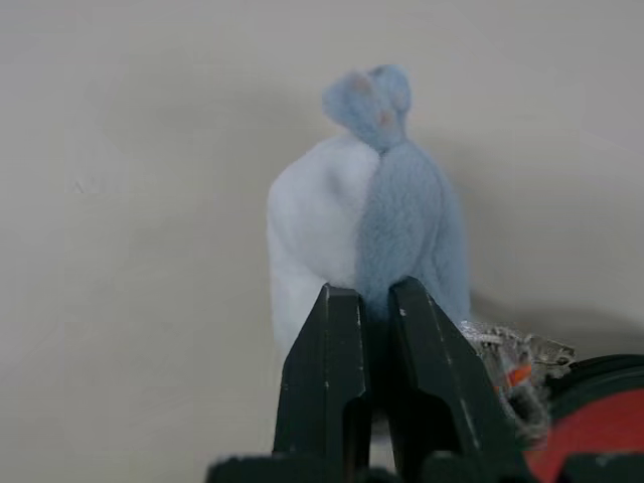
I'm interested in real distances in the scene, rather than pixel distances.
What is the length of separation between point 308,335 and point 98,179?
0.490 feet

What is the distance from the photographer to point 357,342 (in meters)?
0.068

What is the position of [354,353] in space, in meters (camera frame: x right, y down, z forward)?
(0.006, 0.019, 0.066)

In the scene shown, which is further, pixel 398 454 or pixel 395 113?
pixel 395 113

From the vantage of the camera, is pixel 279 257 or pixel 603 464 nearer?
pixel 603 464

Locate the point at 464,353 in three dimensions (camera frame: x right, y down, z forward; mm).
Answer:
(25, 19, 68)

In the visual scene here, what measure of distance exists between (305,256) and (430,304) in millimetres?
32

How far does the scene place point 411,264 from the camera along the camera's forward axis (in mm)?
87

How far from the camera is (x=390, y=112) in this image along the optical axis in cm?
9.3

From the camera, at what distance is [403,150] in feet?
0.306

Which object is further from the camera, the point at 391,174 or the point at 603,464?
the point at 391,174

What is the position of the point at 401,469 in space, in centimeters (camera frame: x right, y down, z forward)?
(1.5, 4.0, 6.9)

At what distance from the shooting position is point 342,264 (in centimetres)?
8.7

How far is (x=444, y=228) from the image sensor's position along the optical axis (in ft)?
0.324

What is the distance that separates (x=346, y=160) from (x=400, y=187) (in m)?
0.014

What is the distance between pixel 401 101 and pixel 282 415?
0.076m

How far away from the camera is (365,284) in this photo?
0.084m

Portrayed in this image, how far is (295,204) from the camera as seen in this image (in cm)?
9.8

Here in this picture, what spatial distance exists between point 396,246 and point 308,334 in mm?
28

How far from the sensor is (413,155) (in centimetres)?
9.5
